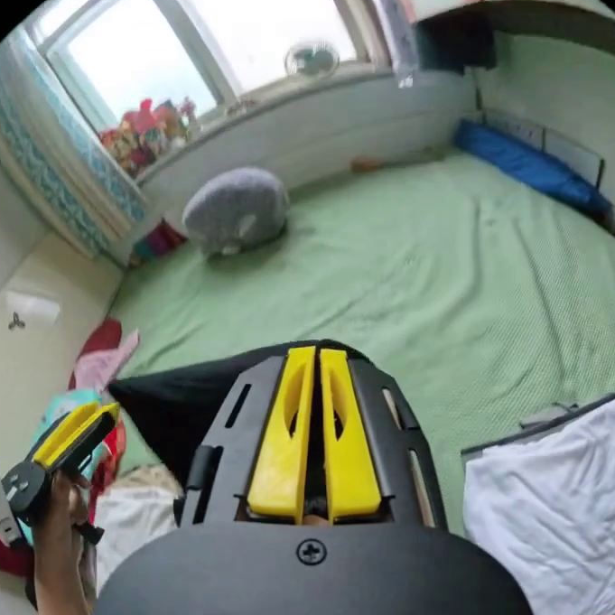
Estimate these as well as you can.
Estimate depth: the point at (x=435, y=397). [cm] roughly 38.8 centimeters
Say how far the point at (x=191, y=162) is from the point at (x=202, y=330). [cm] roughly 88.9 centimeters
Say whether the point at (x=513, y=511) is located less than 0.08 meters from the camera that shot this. no
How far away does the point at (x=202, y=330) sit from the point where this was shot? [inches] roughly 30.6 inches
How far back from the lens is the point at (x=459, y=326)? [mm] roughly 459 millimeters
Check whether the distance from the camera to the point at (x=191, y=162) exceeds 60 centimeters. yes
